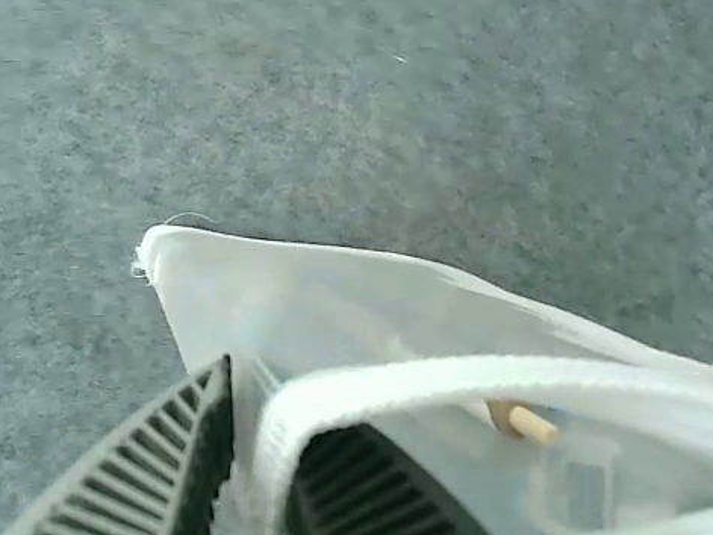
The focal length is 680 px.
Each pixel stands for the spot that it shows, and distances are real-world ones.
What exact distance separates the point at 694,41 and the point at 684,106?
3.3 cm

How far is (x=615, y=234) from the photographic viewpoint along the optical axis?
0.326 meters

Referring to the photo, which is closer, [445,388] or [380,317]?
[445,388]

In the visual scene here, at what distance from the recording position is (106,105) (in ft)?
0.960

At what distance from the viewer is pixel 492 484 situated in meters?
0.285

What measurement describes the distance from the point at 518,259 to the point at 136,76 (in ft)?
0.614

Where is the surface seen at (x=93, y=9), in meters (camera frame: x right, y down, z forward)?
(-0.114, -0.111, 0.297)

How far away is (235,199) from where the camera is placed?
0.976 ft

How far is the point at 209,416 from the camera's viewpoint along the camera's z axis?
4.65 inches

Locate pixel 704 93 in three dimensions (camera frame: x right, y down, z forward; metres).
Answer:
(0.165, -0.082, 0.343)

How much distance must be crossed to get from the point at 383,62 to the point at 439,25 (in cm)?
3.3

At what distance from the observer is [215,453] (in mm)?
118

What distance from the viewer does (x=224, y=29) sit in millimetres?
306

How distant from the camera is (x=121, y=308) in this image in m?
0.282

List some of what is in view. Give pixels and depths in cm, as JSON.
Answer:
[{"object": "pouch wall", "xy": [327, 306], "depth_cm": 27.8}]

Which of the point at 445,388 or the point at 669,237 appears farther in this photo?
the point at 669,237

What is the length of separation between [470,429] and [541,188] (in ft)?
0.379
